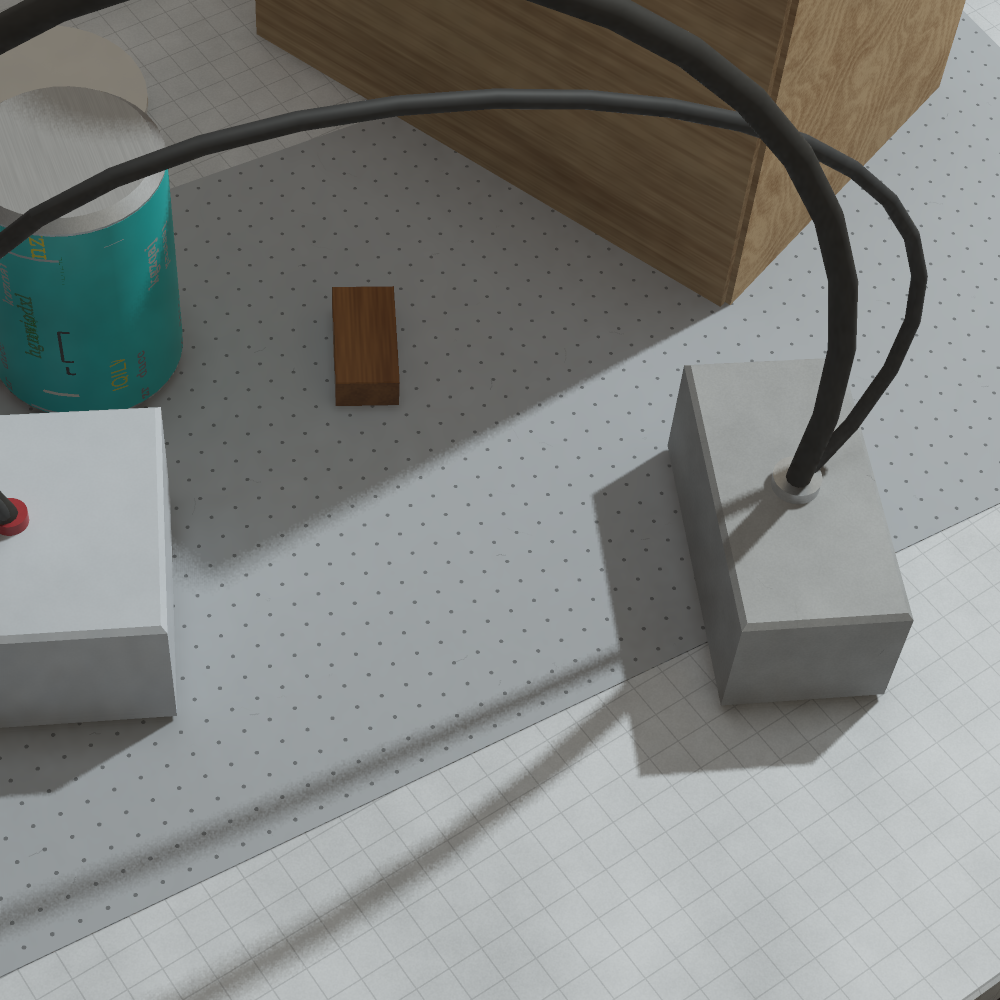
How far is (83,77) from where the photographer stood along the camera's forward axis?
92.6 cm

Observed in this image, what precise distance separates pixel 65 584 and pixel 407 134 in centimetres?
30.5

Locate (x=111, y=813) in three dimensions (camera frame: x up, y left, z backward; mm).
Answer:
(-106, 132, -720)

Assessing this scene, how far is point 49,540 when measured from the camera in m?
0.71

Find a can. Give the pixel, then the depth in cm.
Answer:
(87,262), 74.6 cm

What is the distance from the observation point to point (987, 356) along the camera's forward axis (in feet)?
2.85

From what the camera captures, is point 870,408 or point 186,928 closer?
point 186,928

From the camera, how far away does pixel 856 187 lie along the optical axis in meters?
0.92

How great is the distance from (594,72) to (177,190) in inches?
7.40

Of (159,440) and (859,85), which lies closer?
(159,440)

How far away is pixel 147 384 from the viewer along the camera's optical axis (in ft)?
2.67

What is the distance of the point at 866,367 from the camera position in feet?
2.82

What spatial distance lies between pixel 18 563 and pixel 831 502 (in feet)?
0.93

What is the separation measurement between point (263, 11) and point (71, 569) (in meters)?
0.34

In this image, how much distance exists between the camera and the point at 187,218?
0.88 m

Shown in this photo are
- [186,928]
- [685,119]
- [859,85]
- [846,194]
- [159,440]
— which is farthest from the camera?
[846,194]

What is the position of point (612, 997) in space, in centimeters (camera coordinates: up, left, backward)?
(-16.3, -3.7, -69.3)

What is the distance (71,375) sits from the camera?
2.600ft
